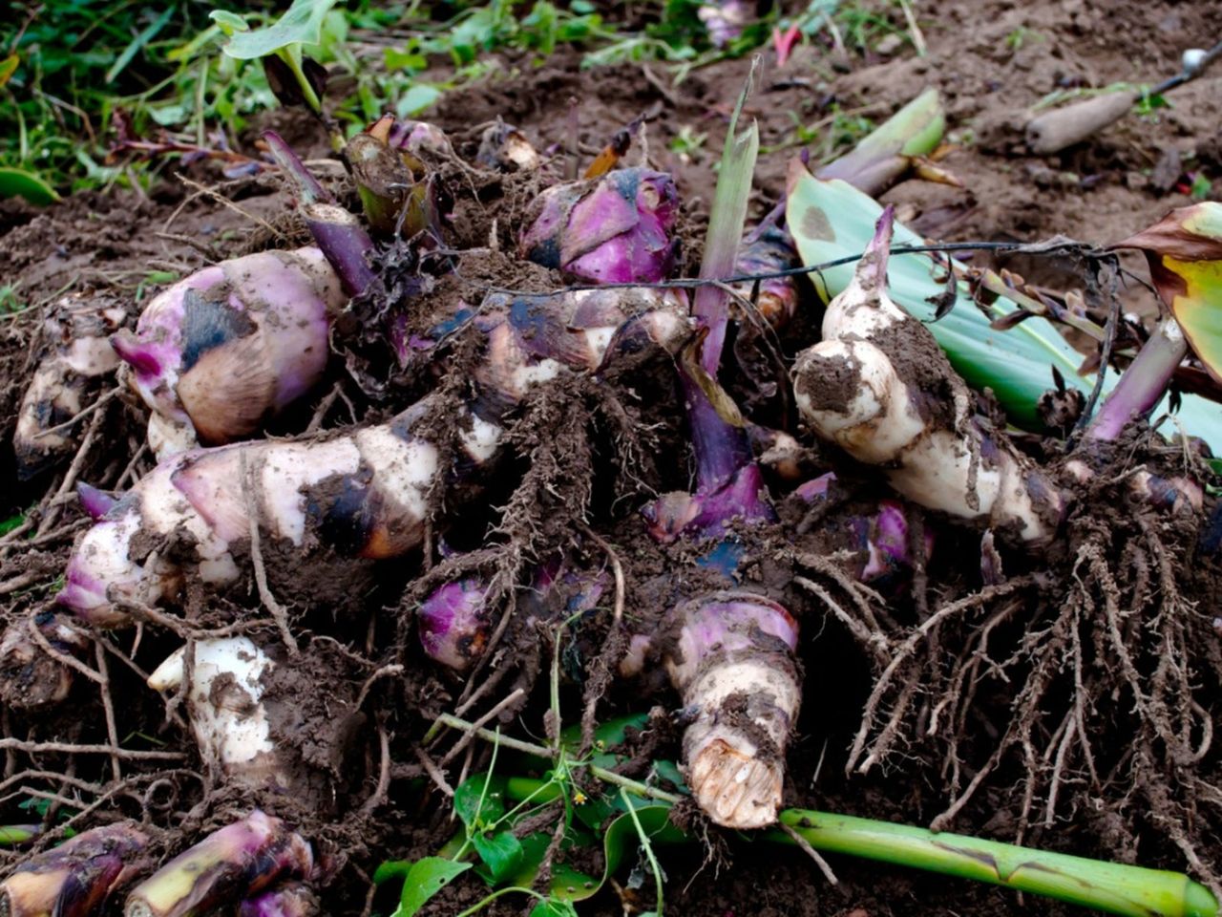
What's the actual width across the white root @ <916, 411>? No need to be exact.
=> around 2 inches
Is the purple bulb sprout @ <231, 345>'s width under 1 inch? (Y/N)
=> N
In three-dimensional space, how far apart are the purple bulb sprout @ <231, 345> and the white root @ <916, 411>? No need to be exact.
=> around 11 inches
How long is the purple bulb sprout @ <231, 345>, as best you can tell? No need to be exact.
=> around 4 inches
